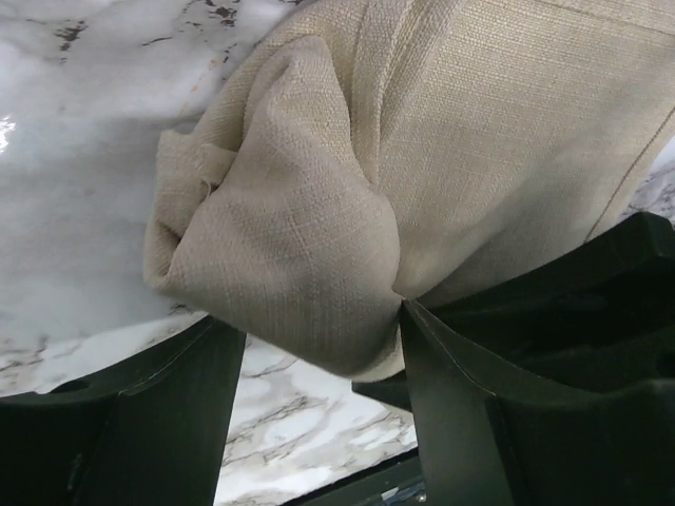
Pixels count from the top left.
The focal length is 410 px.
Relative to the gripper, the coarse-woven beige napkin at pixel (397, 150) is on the right.
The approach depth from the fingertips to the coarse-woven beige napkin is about 0.040 m.
